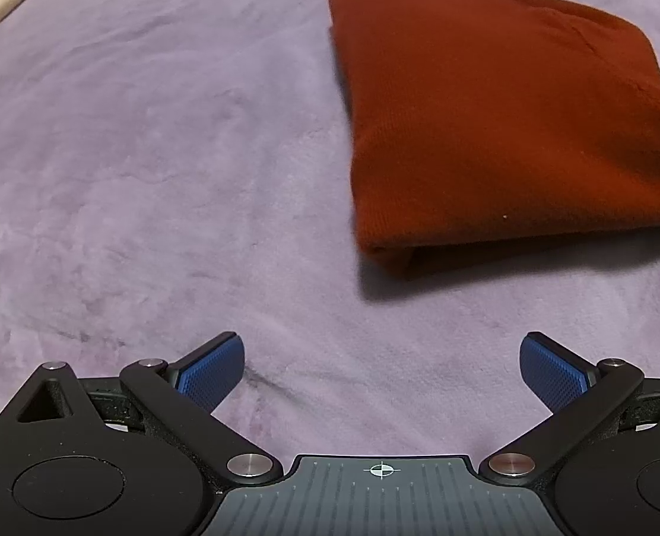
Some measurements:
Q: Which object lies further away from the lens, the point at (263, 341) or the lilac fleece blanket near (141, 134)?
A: Probably the lilac fleece blanket near (141, 134).
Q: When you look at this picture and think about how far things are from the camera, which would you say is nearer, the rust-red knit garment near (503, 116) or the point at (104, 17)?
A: The rust-red knit garment near (503, 116).
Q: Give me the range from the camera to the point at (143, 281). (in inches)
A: It's roughly 11.1 inches from the lens.
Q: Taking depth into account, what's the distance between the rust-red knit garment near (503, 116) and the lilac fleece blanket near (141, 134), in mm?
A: That's roughly 284 millimeters.
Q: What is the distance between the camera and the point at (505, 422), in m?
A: Maybe 0.204 meters.
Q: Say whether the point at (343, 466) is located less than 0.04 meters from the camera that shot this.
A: no
